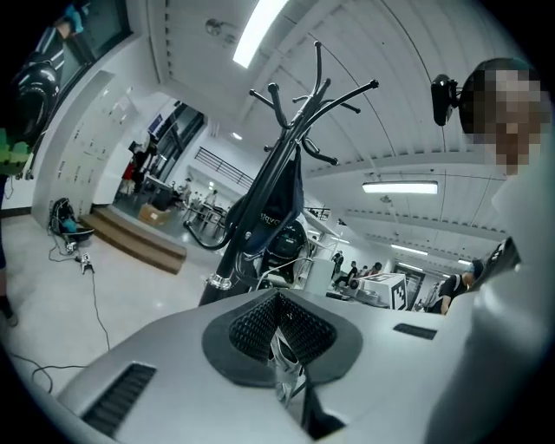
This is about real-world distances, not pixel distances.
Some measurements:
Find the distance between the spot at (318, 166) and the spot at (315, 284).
Around 2.97 m.
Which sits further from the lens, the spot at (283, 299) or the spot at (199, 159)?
Farther: the spot at (199, 159)
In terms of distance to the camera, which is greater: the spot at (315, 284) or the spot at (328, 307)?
the spot at (315, 284)
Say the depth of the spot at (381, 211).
2.83 m from the camera.
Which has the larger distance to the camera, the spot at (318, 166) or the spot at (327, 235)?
Looks like the spot at (327, 235).
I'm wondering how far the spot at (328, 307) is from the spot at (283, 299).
It's about 0.04 m.
